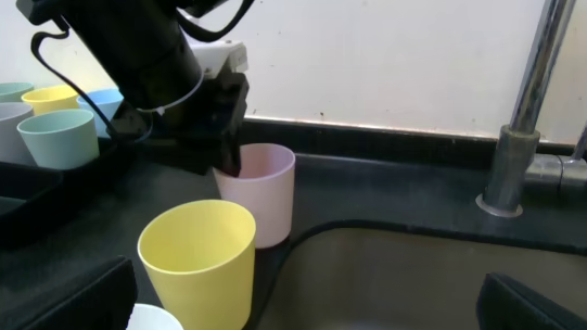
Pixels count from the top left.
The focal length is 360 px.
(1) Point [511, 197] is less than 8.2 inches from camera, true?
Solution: No.
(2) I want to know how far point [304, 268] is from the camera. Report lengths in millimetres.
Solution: 368 millimetres.
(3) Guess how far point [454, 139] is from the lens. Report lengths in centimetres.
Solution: 45.4 centimetres.
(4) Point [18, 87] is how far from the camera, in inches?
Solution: 22.3 inches.
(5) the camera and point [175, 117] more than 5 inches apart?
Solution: Yes.
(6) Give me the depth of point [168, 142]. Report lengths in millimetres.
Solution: 266 millimetres.
